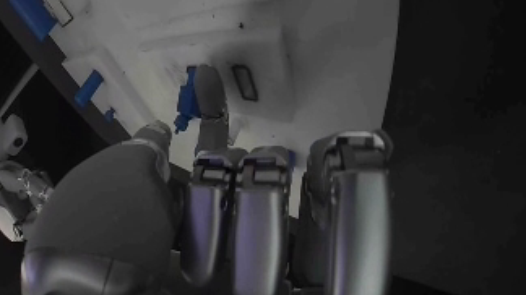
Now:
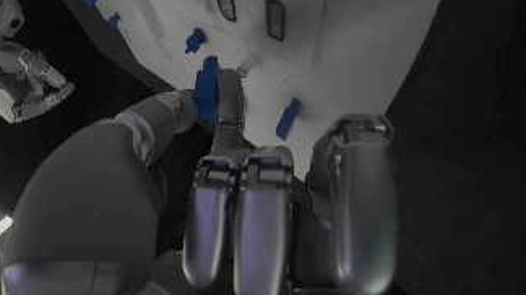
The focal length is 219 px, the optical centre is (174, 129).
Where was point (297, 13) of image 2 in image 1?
[263, 70]
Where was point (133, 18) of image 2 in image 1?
[126, 109]
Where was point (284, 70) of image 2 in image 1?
[269, 126]
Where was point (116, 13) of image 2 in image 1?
[110, 107]
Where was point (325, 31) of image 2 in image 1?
[295, 77]
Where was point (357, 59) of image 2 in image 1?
[333, 91]
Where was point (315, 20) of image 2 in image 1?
[280, 71]
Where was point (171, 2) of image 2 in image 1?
[155, 89]
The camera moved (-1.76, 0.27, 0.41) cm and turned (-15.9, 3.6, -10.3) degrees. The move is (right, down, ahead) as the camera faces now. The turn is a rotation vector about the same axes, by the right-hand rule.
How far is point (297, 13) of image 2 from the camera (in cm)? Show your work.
Same point in image 1: (263, 70)
Lens distortion: too large to triangulate
Estimated depth ≈ 9.7 cm
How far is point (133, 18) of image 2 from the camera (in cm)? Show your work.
Same point in image 1: (126, 109)
Lens distortion: too large to triangulate
Estimated depth ≈ 24.7 cm
